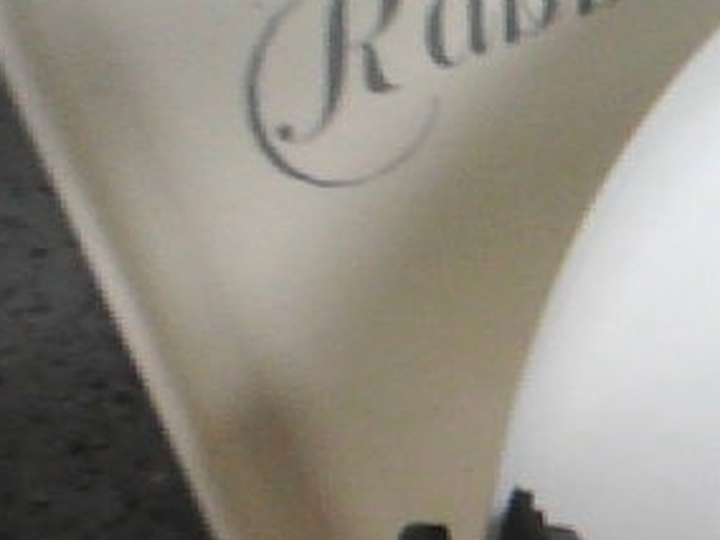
Q1. What's the camera's distance to the spot at pixel (553, 77)? I need it in cm. Reply in plain English.
A1. It's roughly 19.4 centimeters from the lens.

Q2. For this image, is the spot at pixel (467, 74) less than 30 centimeters away from the camera? (yes/no)
A2. yes

Q3. Check whether the distance from the camera to the spot at pixel (3, 508) is below 11 centimeters. (yes/no)
A3. no

Q4. Checking: how far is the spot at pixel (437, 214) from my camera right now? I need it in cm. Reply in plain English.
A4. That's 18.9 centimeters.

Q5. Can you tell how far the spot at pixel (275, 302) is from the camera? I need it in cm. Reply in plain English.
A5. 18.4 centimeters.

Q6. How far does the spot at pixel (465, 376) lie from the point of view of this shot? I need it in cm. Reply in plain English.
A6. About 18.5 centimeters from the camera.

Q7. Based on this photo, what's the distance between the spot at pixel (275, 302) and the spot at pixel (553, 77)? I need it in cm. Reply in plain English.
A7. Roughly 5.6 centimeters in a straight line.

